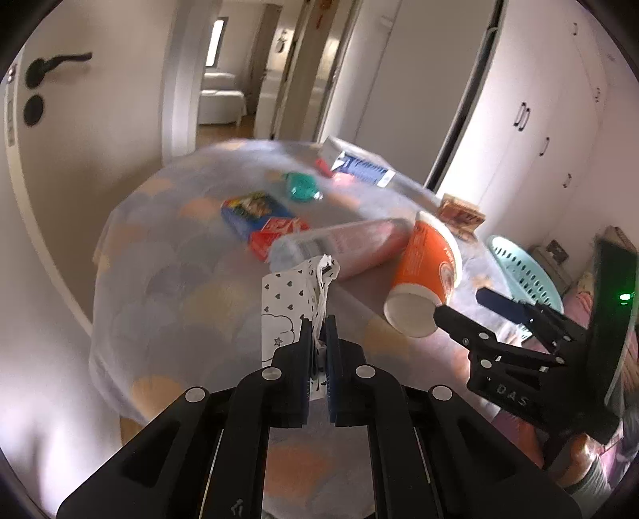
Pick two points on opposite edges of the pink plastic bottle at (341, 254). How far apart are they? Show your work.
Real size ≈ 4.6 cm
Edge pixels: (336, 225), (345, 278)
Size in the image = sqrt((345 - 336)^2 + (278 - 225)^2) = 54 px
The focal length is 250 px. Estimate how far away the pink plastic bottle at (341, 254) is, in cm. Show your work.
Depth = focal length * real size / size in the image = 250 * 4.6 / 54 = 21.3 cm
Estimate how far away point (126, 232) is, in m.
0.198
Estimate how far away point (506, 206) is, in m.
1.018
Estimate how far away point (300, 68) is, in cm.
164.2
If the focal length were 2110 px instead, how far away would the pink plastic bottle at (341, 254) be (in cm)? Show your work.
Depth = focal length * real size / size in the image = 2110 * 4.6 / 54 = 179.7 cm
